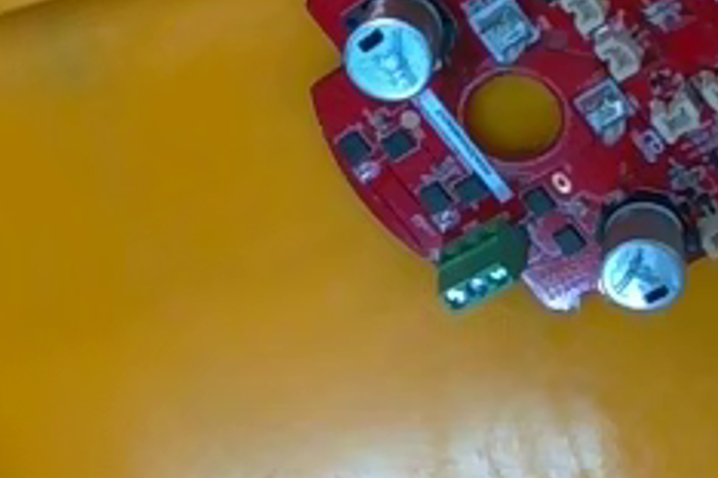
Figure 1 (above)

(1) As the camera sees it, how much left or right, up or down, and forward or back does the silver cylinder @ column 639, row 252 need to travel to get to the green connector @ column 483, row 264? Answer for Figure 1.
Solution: Left by 2.8 centimeters; down by 0.4 centimeters; forward by 1.2 centimeters
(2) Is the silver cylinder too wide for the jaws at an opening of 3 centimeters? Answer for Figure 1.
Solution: No
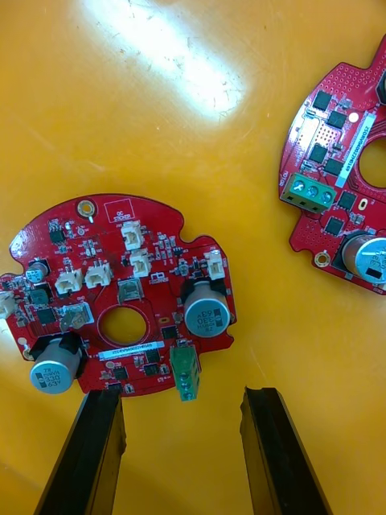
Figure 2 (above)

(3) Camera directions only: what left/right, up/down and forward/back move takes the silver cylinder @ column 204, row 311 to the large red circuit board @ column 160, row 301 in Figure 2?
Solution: Left by 1.6 centimeters; up by 0.1 centimeters; forward by 1.6 centimeters
